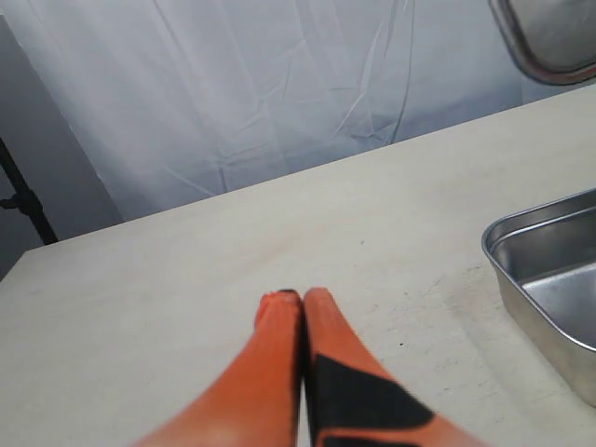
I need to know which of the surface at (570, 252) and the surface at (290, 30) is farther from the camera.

surface at (290, 30)

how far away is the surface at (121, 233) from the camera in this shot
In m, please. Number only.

0.678

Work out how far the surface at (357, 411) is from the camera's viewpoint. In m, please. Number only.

0.066

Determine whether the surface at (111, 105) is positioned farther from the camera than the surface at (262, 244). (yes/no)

yes

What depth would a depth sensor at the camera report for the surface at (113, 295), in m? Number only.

0.534

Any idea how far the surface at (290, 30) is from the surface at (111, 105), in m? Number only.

0.292

